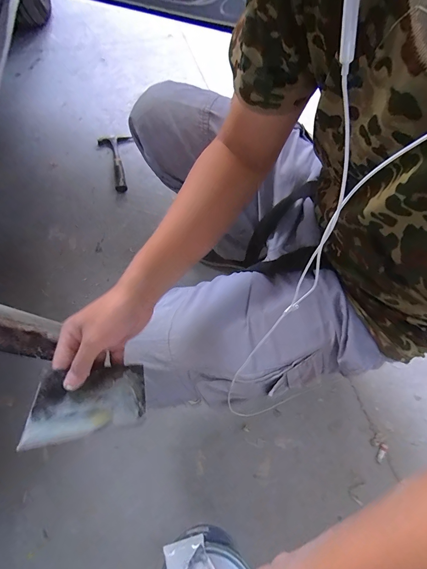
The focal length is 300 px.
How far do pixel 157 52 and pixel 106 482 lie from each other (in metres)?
1.629

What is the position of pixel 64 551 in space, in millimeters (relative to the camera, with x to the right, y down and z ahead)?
(-274, 490, 559)

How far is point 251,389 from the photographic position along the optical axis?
41.6 cm

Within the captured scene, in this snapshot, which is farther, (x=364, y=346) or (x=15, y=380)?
(x=15, y=380)

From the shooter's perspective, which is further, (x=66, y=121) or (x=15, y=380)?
(x=66, y=121)

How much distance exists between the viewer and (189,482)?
0.606 metres

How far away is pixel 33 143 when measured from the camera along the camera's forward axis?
1.032m

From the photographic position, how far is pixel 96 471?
630mm

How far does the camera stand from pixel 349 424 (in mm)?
671

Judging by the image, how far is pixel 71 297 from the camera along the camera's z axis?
2.488 feet

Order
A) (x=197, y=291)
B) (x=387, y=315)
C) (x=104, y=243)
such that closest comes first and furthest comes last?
(x=387, y=315)
(x=197, y=291)
(x=104, y=243)

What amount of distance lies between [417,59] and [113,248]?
0.801m

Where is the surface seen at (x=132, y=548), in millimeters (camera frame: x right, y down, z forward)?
(-147, 479, 552)

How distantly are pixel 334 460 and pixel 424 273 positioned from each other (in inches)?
21.82

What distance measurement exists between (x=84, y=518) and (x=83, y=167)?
3.160ft

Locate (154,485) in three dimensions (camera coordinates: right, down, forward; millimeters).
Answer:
(-119, 401, 607)

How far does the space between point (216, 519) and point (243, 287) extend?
1.471 feet

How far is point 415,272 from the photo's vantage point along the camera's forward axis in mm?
245

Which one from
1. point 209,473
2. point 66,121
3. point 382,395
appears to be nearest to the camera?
point 209,473

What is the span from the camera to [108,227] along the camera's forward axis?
896 millimetres

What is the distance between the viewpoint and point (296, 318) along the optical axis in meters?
0.419

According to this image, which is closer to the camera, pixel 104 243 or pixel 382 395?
pixel 382 395

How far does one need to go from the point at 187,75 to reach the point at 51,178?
76.8cm
